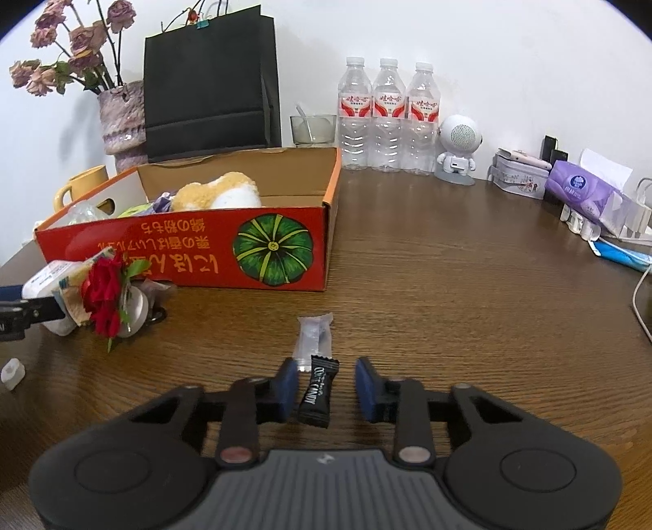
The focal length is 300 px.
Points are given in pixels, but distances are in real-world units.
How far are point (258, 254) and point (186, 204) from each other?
0.483 ft

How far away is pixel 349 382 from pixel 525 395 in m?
0.116

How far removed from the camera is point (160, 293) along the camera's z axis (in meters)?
0.237

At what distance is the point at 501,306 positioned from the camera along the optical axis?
0.225 m

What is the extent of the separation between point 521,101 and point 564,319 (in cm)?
52.8

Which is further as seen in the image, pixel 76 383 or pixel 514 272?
pixel 514 272

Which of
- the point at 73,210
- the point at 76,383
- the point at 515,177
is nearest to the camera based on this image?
the point at 76,383

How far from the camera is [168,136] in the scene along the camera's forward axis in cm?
46.7

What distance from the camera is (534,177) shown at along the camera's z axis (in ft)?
1.546

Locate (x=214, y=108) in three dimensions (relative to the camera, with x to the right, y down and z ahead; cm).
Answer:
(-20.0, -32.7, 43.7)

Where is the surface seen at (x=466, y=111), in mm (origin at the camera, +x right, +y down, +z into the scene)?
(285, -371, 490)

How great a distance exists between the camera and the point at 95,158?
0.604 meters

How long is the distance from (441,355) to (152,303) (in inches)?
8.64

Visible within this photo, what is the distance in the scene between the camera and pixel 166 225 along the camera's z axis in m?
0.205

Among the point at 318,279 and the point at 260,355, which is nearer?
the point at 260,355

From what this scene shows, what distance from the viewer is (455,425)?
76mm

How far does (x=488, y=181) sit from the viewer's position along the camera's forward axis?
0.554 metres

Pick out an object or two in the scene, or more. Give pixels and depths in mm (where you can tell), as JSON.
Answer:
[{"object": "black candy wrapper", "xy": [318, 391], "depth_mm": 143}, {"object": "wooden table", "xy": [448, 306], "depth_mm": 227}, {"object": "clear sachet", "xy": [313, 341]}]
